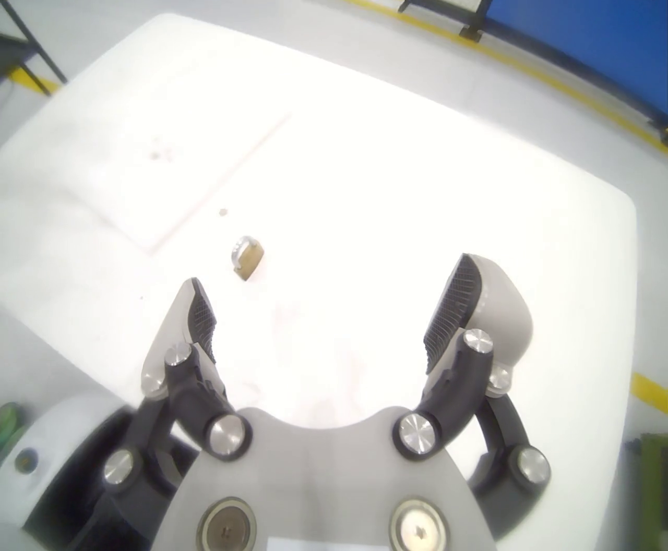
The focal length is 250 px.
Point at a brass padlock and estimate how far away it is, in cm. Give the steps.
Pixel: (247, 253)
Endpoints: (235, 272), (256, 240)
Apparent span = √((256 − 235)² + (272 − 240)²) = 38 px
Physical span ≈ 4.4 cm
Depth = focal length × physical span ÷ apparent span = 250 × 4.4 ÷ 38 = 28.9 cm
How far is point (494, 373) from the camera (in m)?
0.074
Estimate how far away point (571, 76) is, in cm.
145.3
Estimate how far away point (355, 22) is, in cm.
149.7
